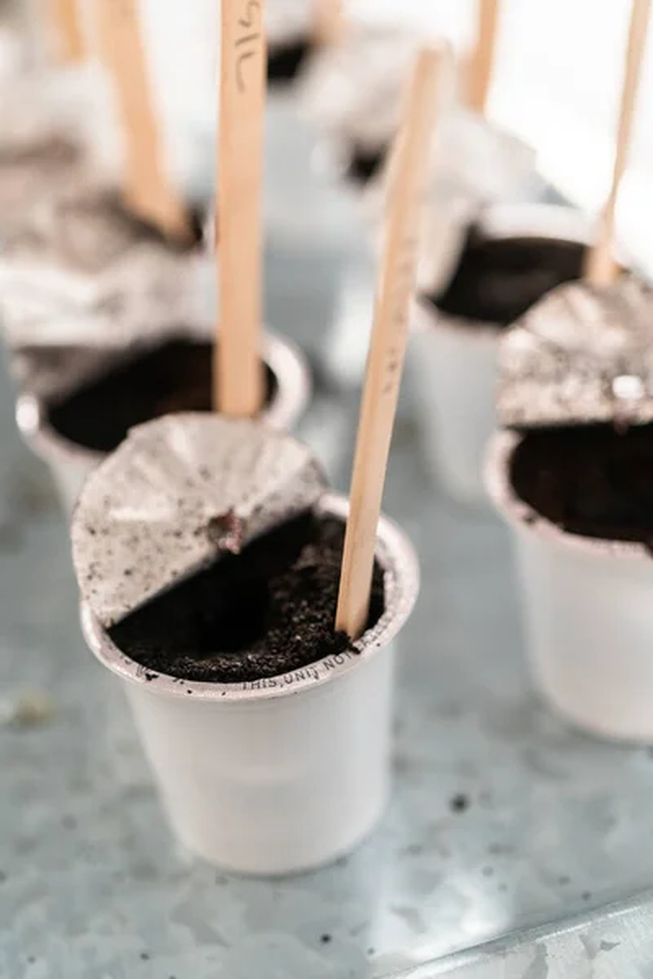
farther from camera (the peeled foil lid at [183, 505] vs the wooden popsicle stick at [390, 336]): The peeled foil lid.
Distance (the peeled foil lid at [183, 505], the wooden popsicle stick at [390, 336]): 6 centimetres.
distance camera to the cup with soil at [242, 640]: 29 centimetres.
